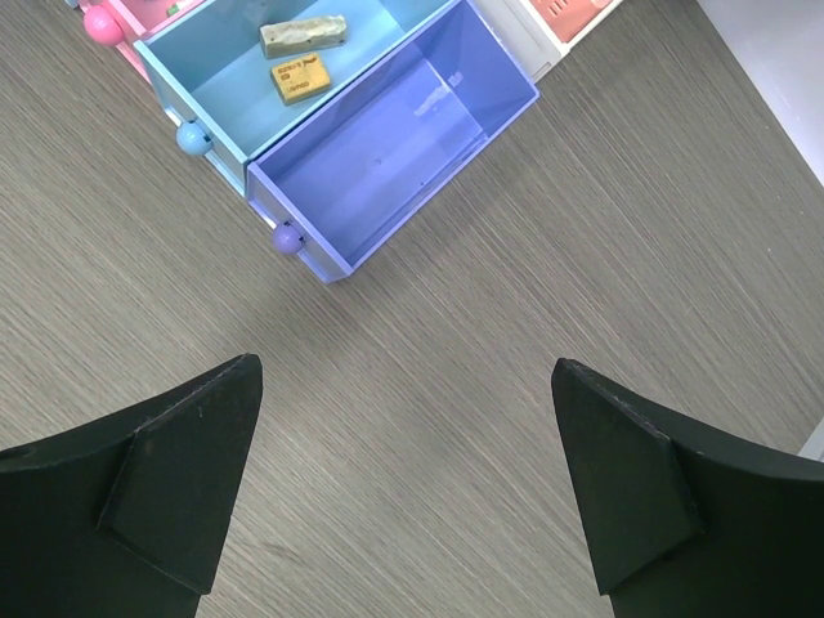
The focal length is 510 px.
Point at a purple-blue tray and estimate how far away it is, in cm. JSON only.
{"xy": [355, 170], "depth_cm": 34.0}
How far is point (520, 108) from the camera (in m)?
0.301
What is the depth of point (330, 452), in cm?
32.8
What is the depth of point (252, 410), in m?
0.143
